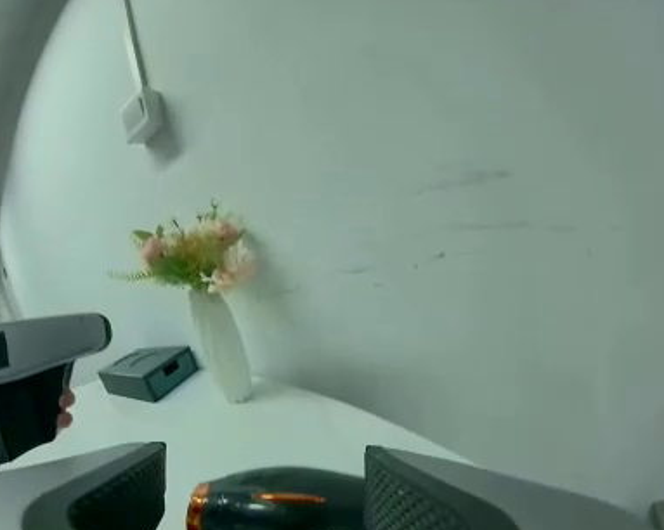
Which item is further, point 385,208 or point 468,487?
point 385,208

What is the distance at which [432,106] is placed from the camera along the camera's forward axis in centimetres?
30.7

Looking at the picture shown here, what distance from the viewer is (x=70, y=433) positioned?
310mm

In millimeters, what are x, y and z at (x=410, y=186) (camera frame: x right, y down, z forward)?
(98, -99, 336)

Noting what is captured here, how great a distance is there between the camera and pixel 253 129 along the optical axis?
1.271 ft

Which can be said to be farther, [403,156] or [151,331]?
[151,331]

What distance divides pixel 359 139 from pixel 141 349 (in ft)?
2.44

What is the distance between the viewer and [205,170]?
1.416 feet

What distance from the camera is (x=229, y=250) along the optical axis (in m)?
0.33

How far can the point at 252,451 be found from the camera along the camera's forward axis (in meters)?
0.28

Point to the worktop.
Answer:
[231,418]

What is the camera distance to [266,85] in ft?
1.20

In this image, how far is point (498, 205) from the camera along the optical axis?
0.30 m

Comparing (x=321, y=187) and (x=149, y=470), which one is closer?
(x=149, y=470)

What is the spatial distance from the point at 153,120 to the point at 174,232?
10.69 inches

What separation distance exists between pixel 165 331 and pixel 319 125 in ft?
1.92

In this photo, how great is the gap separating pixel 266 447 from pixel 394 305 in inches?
10.36

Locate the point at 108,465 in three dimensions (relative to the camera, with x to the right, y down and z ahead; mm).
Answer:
(-56, 50, 38)
